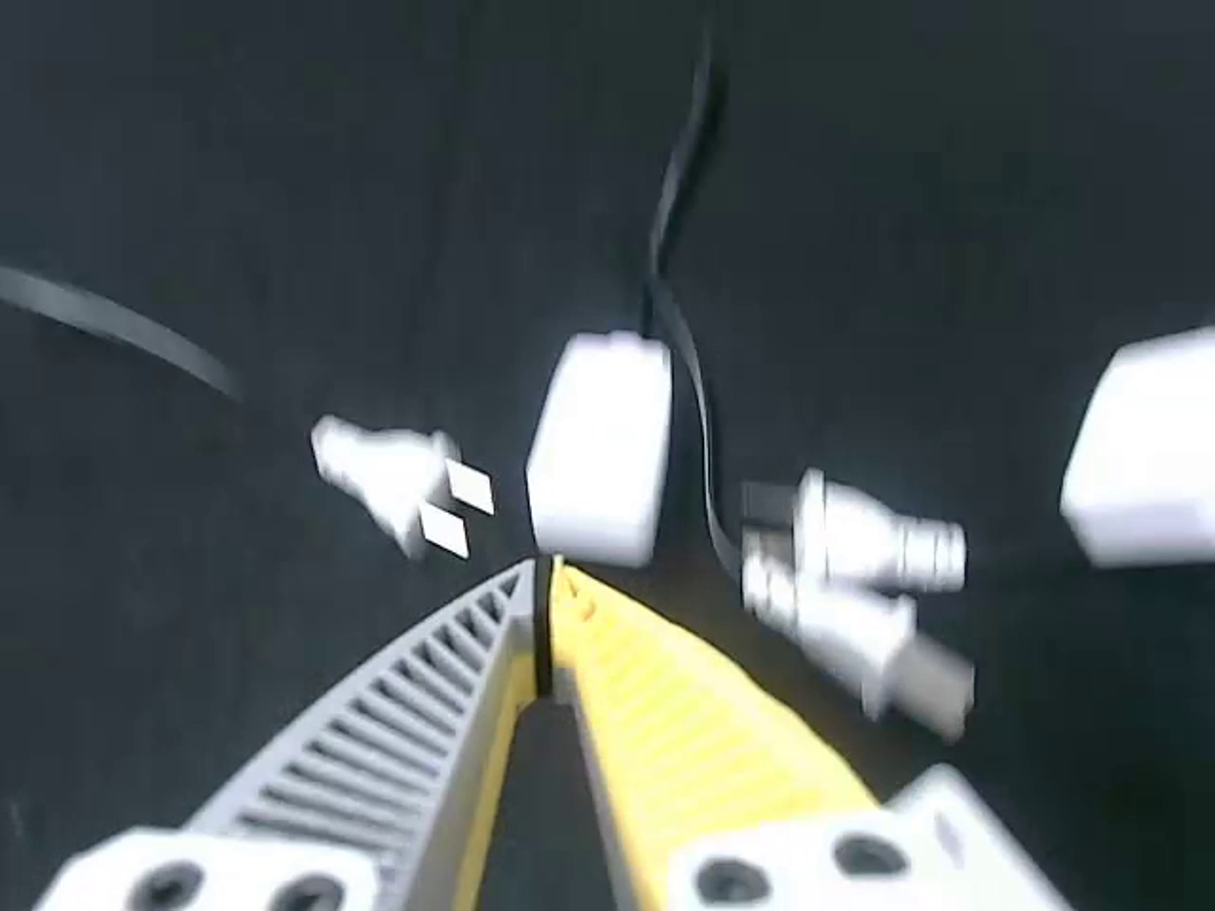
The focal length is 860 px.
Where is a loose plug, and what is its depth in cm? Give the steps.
Position in the image: (390, 484)
Edges: (370, 514), (443, 434)
Size in the image = sqrt((443 - 370)^2 + (514 - 434)^2) = 108 px
True size: about 2.8 cm
Distance = focal length * true size / size in the image = 860 * 2.8 / 108 = 22.3 cm
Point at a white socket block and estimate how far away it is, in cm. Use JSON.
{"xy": [604, 450], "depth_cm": 20.1}
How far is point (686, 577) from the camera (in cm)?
20.7
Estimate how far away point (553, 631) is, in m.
0.12
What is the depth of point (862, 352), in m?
0.23
